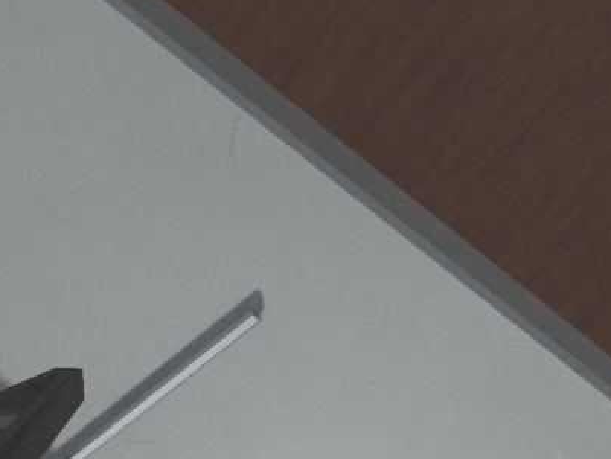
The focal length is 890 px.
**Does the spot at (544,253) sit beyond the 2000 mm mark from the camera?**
nope

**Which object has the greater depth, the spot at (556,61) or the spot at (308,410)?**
the spot at (556,61)

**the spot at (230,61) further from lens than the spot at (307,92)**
nope

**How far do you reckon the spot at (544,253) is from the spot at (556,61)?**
242 mm

